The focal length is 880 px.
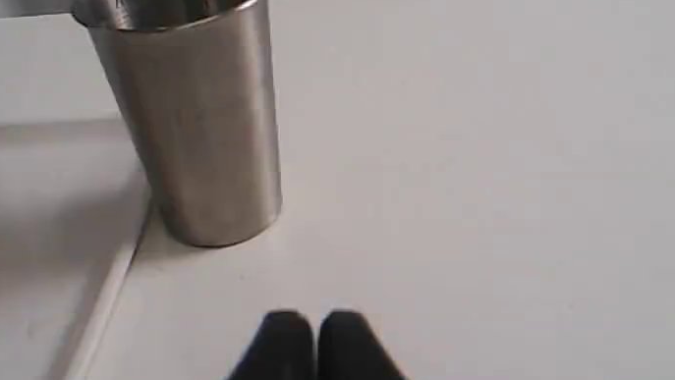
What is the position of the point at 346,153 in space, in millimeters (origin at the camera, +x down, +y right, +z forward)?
(-20, 5, 484)

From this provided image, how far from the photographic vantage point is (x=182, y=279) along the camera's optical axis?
15.82 inches

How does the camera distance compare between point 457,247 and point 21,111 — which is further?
point 21,111

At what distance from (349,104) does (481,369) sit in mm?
228

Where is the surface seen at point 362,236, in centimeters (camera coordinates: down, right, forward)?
(2.2, 1.2, 42.1)

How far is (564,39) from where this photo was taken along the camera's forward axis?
0.58 meters

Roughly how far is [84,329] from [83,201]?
4.08 inches

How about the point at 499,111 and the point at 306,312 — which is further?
the point at 499,111

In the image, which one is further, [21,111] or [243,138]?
[21,111]

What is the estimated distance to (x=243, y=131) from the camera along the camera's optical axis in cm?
38.5

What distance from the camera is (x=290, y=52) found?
1.959 feet

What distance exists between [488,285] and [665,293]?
0.237ft

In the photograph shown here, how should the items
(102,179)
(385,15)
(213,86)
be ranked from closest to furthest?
(213,86), (102,179), (385,15)

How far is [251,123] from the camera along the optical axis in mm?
387

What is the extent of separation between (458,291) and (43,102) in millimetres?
313

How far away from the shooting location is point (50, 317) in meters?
0.39

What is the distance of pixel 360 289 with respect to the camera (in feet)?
1.27

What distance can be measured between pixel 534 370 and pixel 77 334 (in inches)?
7.51

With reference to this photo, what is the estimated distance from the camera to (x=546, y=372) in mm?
341

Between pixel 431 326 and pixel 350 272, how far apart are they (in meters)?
0.05

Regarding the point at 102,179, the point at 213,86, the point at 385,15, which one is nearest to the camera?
the point at 213,86

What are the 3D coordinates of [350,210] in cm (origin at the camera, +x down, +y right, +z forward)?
(1.0, 0.6, 43.8)

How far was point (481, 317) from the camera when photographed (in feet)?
1.21
